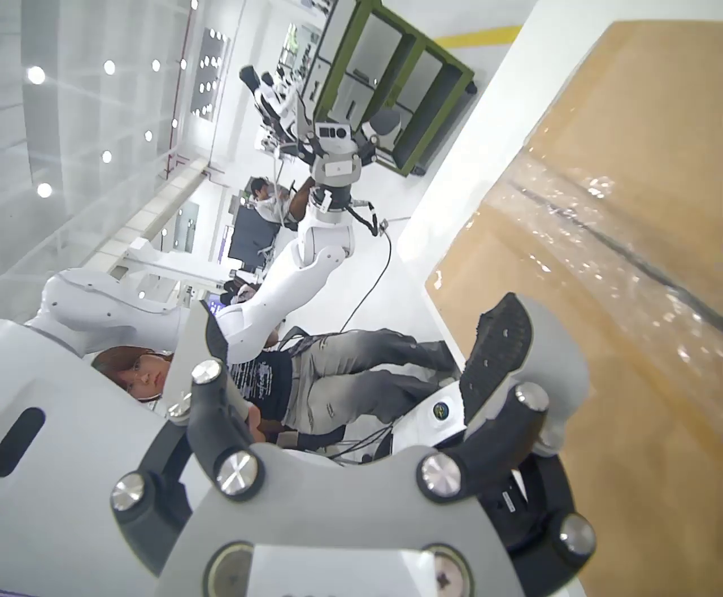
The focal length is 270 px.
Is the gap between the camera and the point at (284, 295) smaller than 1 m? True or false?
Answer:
true
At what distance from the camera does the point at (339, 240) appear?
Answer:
~0.47 m
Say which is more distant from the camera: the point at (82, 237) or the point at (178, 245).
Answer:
the point at (178, 245)
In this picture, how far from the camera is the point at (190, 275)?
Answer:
~5.06 m
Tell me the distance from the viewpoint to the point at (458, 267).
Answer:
~0.24 m
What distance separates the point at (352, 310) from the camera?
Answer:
~2.22 m
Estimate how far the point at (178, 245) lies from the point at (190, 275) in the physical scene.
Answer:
~1.03 m
